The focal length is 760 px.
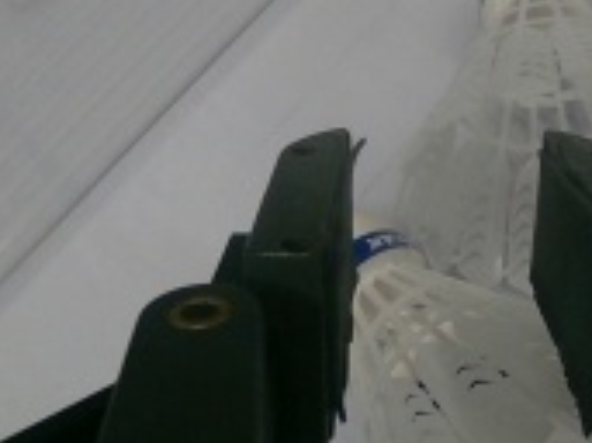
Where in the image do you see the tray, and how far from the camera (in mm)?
(1,22), 235 mm

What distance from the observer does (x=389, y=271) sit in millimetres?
139

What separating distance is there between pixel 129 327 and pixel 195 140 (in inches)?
1.97

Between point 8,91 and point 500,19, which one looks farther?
point 8,91

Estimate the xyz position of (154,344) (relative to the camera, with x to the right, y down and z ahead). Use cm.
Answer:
(-1.2, 1.1, 7.0)

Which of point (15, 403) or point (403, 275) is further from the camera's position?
point (15, 403)

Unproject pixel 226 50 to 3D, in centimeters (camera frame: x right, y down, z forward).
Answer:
(-1.8, -4.7, 20.7)

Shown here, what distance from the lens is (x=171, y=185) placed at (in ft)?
0.654

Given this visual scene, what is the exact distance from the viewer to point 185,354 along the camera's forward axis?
6.8 cm

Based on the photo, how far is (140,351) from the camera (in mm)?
69

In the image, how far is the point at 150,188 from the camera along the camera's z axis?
0.660ft

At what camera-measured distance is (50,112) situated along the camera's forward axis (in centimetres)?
21.9

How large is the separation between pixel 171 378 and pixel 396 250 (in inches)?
3.43

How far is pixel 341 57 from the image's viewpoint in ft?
0.642

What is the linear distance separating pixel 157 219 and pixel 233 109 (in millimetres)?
35

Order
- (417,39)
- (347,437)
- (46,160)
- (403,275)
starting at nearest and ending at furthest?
(403,275) → (347,437) → (417,39) → (46,160)

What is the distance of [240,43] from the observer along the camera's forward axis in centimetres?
20.7
